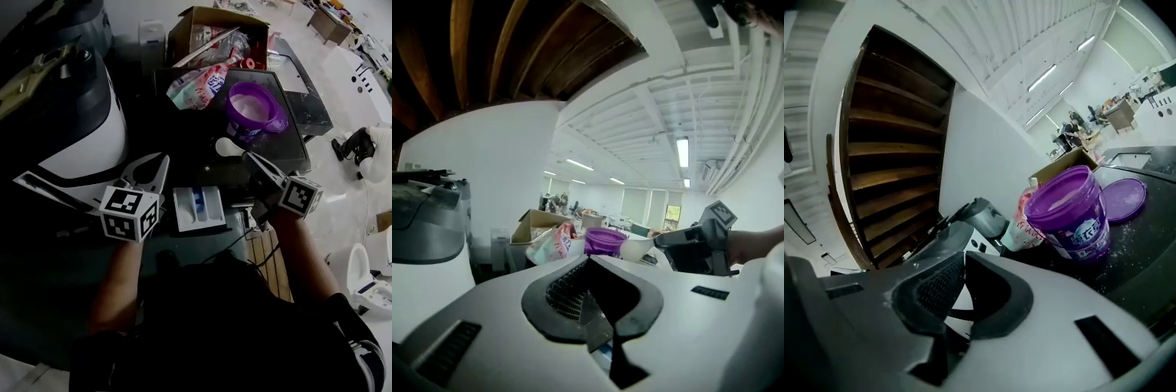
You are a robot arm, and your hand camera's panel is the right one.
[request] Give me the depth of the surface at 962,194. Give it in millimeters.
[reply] 1719mm
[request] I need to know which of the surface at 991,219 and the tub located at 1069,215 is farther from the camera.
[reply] The surface at 991,219
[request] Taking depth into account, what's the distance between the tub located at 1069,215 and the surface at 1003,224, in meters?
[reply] 1.147m
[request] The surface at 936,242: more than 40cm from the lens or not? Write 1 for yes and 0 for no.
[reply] 1
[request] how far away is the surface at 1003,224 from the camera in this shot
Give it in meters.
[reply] 1.269m
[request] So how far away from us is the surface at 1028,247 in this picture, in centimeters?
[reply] 38.2cm
